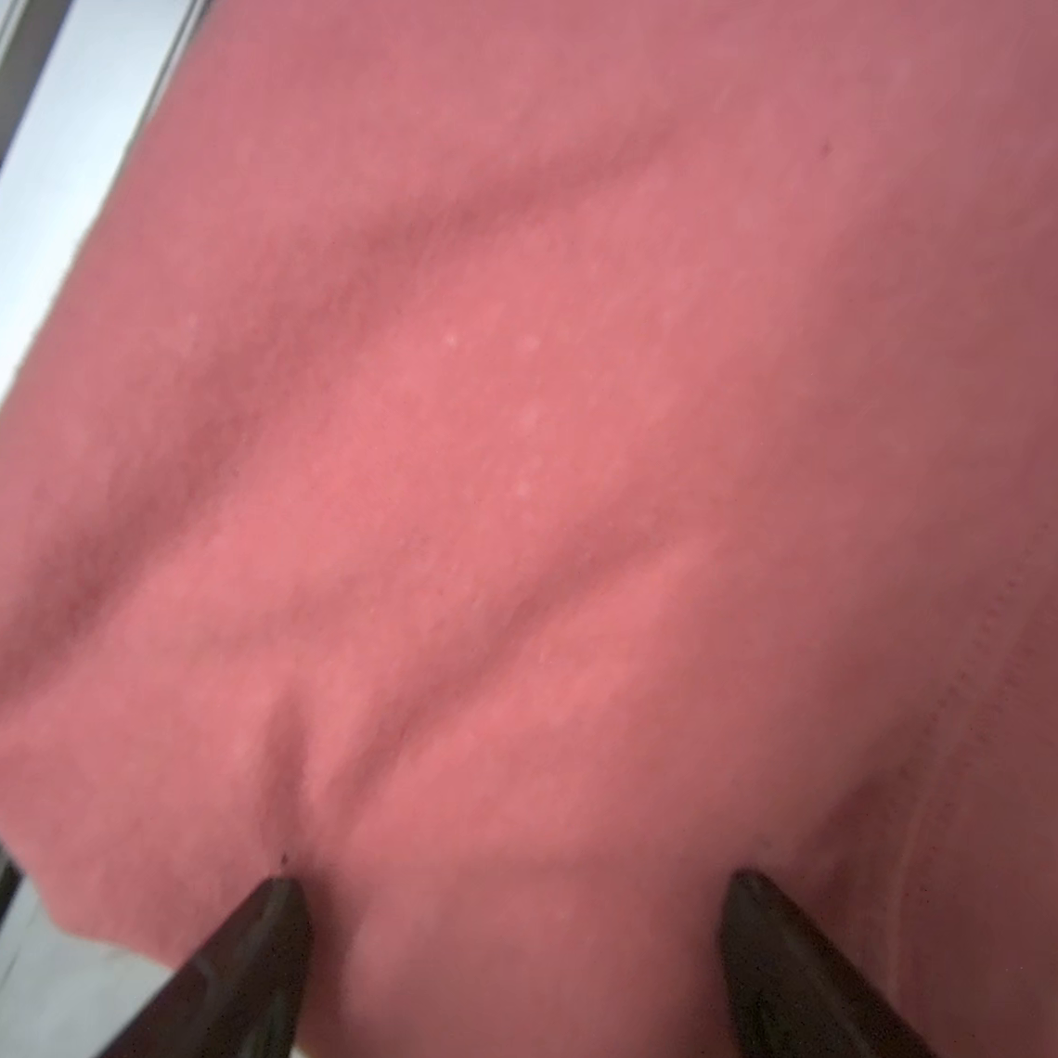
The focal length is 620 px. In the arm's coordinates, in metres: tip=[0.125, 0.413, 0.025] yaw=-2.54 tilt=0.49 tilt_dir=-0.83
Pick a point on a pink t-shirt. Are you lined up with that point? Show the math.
Pink t-shirt: pixel (693, 438)
Going straight down, the gripper lands at: (521, 908)
Error right in the picture: about 0.024 m
Error up in the picture: about 0.066 m
Picture right, in the arm's axes = (cos(yaw), sin(yaw)) = (cos(-2.54), sin(-2.54)) = (-0.824, -0.566)
Picture up, in the arm's axes = (-sin(yaw), cos(yaw)) = (0.566, -0.824)
Move = error right * picture right + error up * picture up = 0.024 * (-0.824, -0.566) + 0.066 * (0.566, -0.824) = (0.018, -0.068) m
Target = tip + move = (0.125, 0.413) + (0.018, -0.068) = (0.143, 0.345) m
Distance to move = sqrt(0.018^2 + (-0.068)^2) = 0.070 m
Lined up (within 0.02 m)? 0.070 >= 0.02, so no
